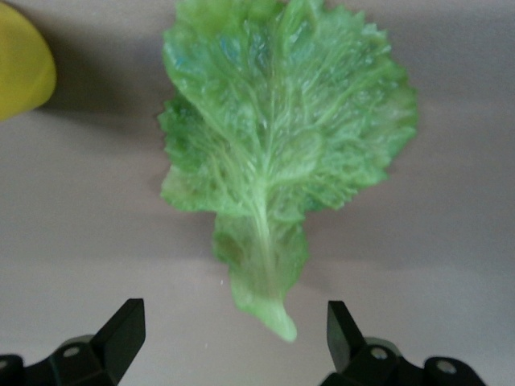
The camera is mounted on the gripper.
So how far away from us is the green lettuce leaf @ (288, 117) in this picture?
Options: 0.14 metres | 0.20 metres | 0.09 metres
0.14 metres
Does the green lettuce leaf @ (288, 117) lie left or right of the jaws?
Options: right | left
right
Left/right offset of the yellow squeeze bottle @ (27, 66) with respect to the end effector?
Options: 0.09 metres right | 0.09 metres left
0.09 metres left
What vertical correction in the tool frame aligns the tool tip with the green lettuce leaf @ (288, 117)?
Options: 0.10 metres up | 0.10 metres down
0.10 metres up
